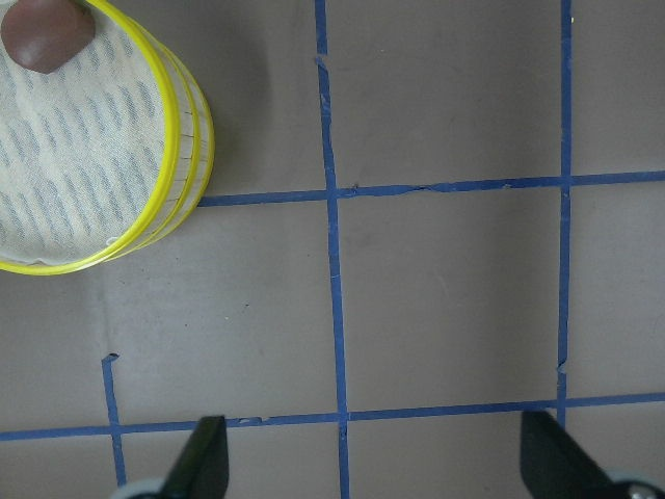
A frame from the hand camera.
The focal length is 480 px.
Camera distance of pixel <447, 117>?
47.4 centimeters
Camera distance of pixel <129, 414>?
51.7 centimeters
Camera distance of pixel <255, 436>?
52.2 centimeters
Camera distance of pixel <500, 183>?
48.4 centimeters
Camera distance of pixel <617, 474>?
53.2 centimeters
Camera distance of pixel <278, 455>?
52.6 centimeters
